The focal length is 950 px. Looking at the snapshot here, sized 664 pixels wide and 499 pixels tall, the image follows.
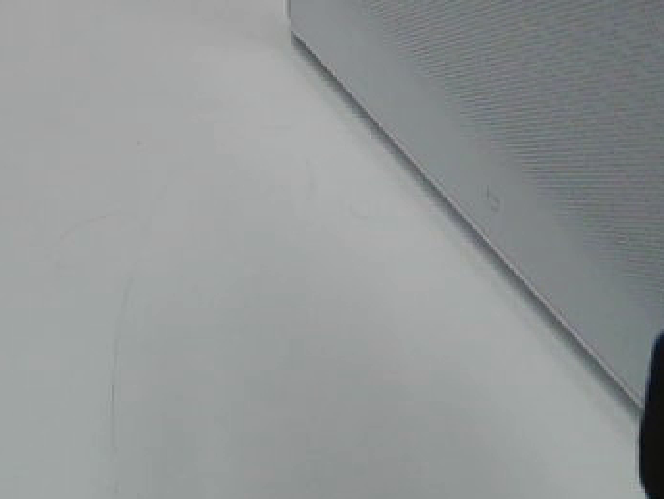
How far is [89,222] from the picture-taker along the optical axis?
0.451 m

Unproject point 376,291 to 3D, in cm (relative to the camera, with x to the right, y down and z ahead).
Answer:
(2.0, 1.9, 43.4)

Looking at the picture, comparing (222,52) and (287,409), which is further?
(222,52)

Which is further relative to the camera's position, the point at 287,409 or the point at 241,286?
the point at 241,286

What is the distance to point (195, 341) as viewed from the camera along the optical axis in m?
0.413

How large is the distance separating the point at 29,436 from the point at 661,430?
0.311 m

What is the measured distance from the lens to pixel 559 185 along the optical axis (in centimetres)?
38.7

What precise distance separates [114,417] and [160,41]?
0.242 metres

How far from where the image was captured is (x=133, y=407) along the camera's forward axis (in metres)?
0.391

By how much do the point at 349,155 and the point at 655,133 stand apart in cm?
18.8

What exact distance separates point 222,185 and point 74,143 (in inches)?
3.28

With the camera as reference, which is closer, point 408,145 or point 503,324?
point 503,324

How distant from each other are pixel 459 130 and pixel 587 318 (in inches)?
3.92

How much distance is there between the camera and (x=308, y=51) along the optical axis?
0.540 meters

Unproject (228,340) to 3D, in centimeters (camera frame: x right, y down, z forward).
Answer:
(-4.5, 3.9, 41.4)

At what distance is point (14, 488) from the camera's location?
14.41 inches

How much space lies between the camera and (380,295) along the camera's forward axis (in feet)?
1.422

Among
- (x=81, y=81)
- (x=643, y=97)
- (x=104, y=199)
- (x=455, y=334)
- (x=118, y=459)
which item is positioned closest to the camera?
(x=643, y=97)

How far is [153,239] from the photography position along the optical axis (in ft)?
1.465

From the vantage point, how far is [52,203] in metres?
0.458

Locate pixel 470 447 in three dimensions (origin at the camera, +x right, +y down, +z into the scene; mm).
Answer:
(55, 79, 389)

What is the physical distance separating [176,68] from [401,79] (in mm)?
139

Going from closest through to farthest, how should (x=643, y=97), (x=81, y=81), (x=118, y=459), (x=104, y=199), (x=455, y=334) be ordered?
1. (x=643, y=97)
2. (x=118, y=459)
3. (x=455, y=334)
4. (x=104, y=199)
5. (x=81, y=81)
